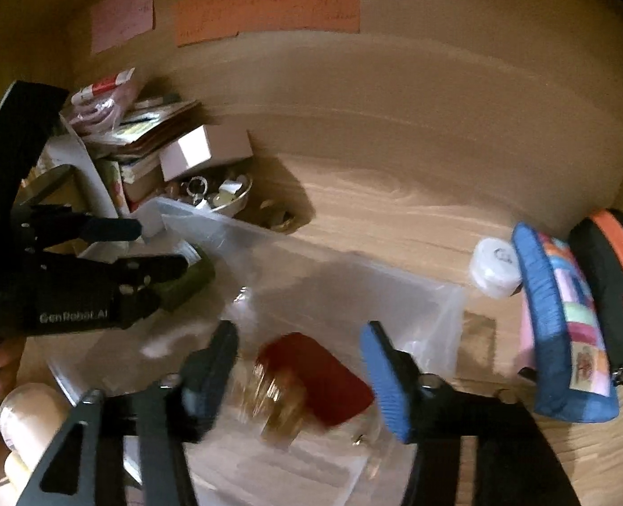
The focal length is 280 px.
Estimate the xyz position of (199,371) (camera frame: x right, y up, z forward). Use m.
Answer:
(-0.035, -0.037, 0.076)

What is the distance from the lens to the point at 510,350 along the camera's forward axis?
186 mm

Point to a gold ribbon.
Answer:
(276, 401)

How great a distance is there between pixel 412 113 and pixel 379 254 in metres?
0.144

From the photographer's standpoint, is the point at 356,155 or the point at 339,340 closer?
the point at 339,340

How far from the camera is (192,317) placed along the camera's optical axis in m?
0.211

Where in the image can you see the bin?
(437, 321)

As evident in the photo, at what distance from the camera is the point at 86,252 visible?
0.537 ft

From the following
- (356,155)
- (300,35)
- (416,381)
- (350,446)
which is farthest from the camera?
(356,155)

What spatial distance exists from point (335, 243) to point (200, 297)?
0.147 meters

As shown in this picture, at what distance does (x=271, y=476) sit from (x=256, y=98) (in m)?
0.319

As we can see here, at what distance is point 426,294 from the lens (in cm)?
15.1

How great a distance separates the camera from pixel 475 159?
21.7 cm

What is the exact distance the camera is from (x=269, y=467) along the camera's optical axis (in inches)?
5.04

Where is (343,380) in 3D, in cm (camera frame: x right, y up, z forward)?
(2.1, -8.1, 16.3)

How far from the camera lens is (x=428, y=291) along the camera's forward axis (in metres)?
0.149

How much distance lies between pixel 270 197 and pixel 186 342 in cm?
19.0

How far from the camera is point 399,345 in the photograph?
0.186 m

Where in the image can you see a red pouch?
(325, 379)

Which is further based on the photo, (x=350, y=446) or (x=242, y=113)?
(x=242, y=113)
